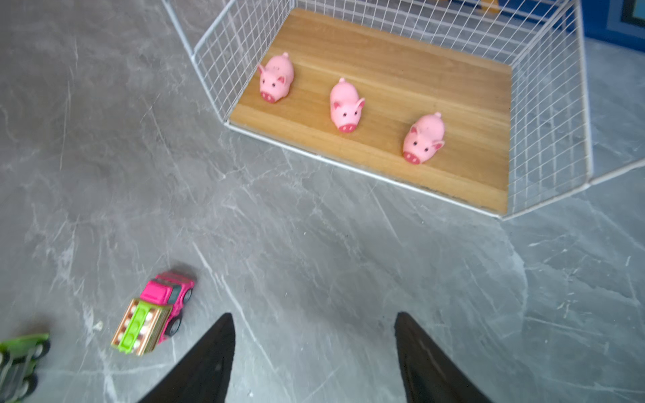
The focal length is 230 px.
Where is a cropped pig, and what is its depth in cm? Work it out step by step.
Pixel: (276, 74)
Edges: (259, 85), (293, 71)
Size in the image = sqrt((293 - 259)^2 + (85 - 71)^2) = 37 px
Real size ≈ 3.9 cm
Distance = focal length * real size / size in the image = 230 * 3.9 / 37 = 24.2 cm
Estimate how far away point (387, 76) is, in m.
0.267
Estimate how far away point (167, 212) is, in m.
0.220
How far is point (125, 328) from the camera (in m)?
0.157
